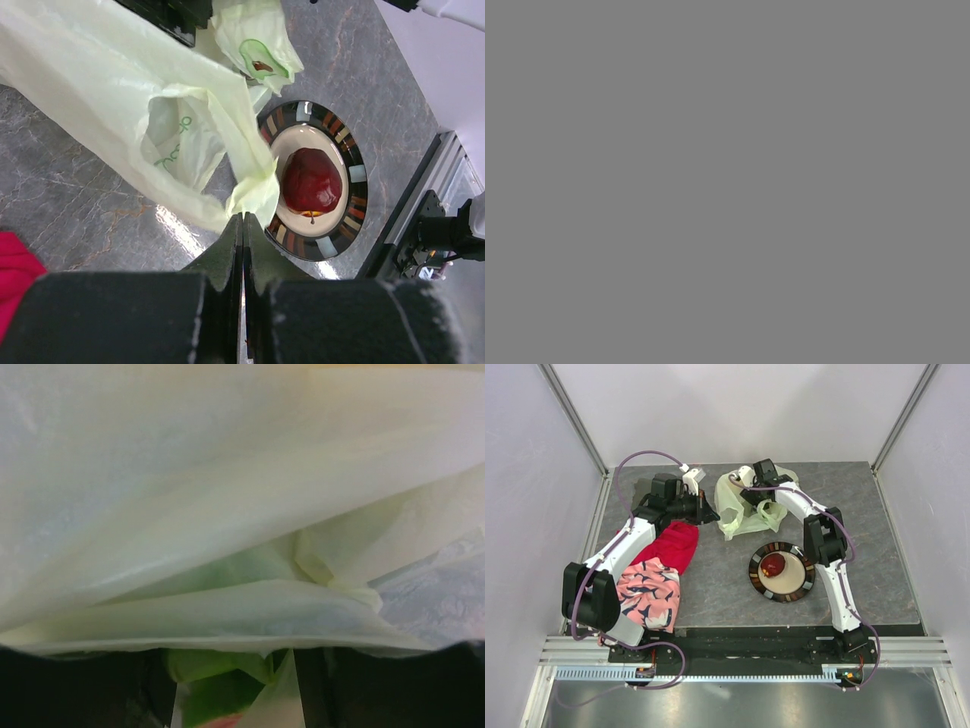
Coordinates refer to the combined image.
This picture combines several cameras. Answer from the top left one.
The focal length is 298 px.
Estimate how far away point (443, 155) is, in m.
0.667
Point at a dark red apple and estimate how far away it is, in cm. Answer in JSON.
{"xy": [311, 182], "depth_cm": 34.5}
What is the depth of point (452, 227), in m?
0.507
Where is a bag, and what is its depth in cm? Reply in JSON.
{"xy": [113, 91], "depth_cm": 16.7}
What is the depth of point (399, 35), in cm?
62.6
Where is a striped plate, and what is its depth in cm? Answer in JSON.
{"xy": [356, 178], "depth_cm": 46.5}
